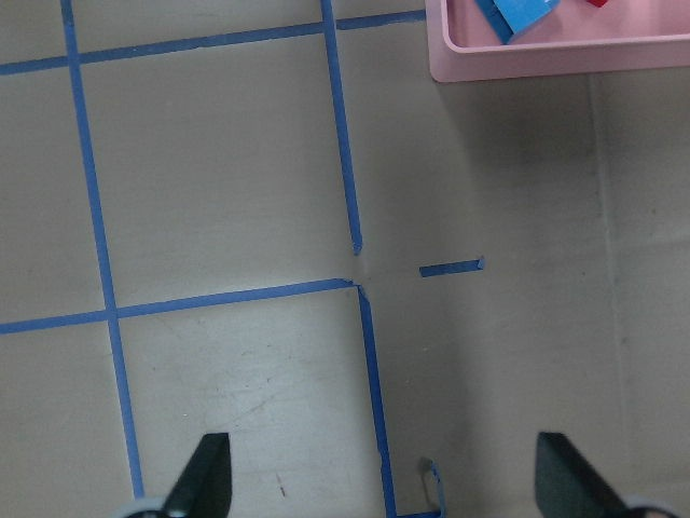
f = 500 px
Guess how far the spot at pixel column 252, row 403 is from the lens.
(A) 69.1cm (B) 48.3cm
=> (B) 48.3cm
So how far is the spot at pixel column 222, row 305 from the spot at pixel column 168, row 384?
(A) 9.3cm (B) 6.4cm (C) 3.0cm (D) 4.4cm
=> (A) 9.3cm
Estimate the real-world distance between the spot at pixel column 345, row 412 and the spot at pixel column 512, row 120.
(A) 32.2cm (B) 21.6cm
=> (A) 32.2cm
Say the depth of the spot at pixel column 345, row 412.
(A) 17.9cm (B) 10.9cm (C) 48.5cm (D) 29.5cm
=> (C) 48.5cm
what is distance between the spot at pixel column 252, row 403 and the spot at pixel column 583, row 448
(A) 32.6cm (B) 62.9cm
=> (A) 32.6cm
What depth does the camera see the spot at pixel column 168, row 384 at?
(A) 84.1cm (B) 48.2cm
=> (B) 48.2cm
